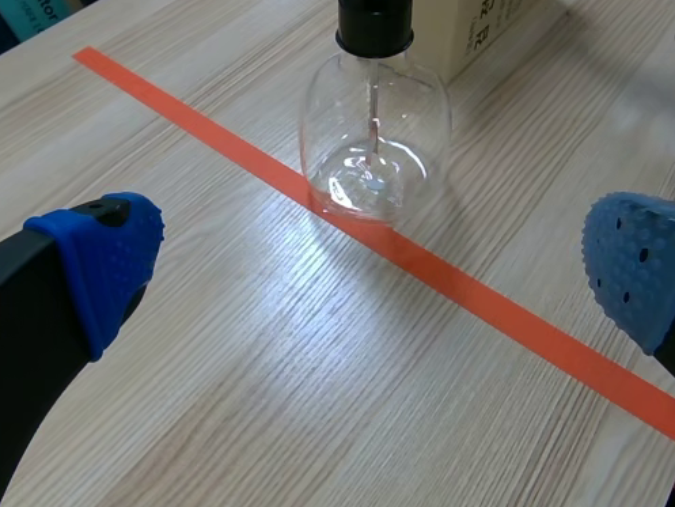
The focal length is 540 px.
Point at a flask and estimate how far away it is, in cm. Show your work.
Pixel: (376, 112)
Edges: (317, 70), (445, 93)
Size in the image = √((445 − 317)² + (93 − 70)²) = 130 px
Physical size ≈ 7.6 cm
Distance = focal length × physical size / size in the image = 540 × 7.6 / 130 = 31.6 cm
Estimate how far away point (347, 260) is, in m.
0.329
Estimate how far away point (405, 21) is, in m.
0.262
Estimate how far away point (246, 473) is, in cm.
26.0
